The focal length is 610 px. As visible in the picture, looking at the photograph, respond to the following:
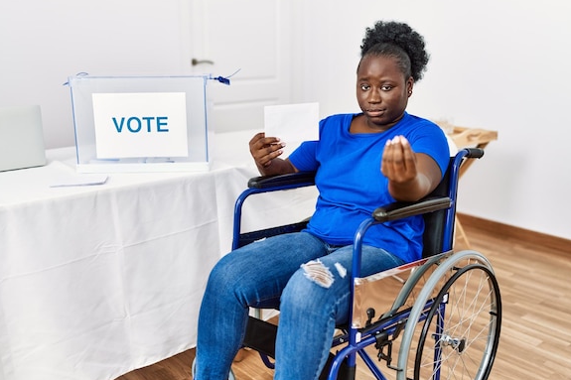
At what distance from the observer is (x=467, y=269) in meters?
1.44

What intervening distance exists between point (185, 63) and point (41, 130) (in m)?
1.43

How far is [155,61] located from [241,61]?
2.23 ft

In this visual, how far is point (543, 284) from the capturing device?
2708 millimetres

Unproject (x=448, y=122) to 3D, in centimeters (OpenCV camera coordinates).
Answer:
(78, -32, 290)

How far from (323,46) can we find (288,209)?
208cm

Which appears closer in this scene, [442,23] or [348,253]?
[348,253]

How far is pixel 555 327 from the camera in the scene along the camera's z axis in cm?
232

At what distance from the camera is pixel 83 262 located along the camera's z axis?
65.1 inches

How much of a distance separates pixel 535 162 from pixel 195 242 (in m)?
2.01

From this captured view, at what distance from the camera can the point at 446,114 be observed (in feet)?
11.2

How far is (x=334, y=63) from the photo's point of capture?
388 centimetres

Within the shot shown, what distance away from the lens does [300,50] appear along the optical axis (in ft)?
12.6

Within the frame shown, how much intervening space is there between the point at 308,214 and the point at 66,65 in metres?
1.29

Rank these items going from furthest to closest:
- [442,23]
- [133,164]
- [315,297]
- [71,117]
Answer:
[442,23]
[71,117]
[133,164]
[315,297]

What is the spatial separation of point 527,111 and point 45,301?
2.48 meters

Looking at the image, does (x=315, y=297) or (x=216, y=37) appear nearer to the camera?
(x=315, y=297)

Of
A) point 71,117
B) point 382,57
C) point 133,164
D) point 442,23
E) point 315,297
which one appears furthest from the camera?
point 442,23

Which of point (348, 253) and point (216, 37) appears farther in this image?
point (216, 37)

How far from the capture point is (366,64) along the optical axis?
154 cm

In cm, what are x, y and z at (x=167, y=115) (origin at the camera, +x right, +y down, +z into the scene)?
(-35, -22, 180)

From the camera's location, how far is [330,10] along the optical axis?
3.85m

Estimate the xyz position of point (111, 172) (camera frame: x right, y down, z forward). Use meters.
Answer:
(-0.52, -0.05, 1.82)
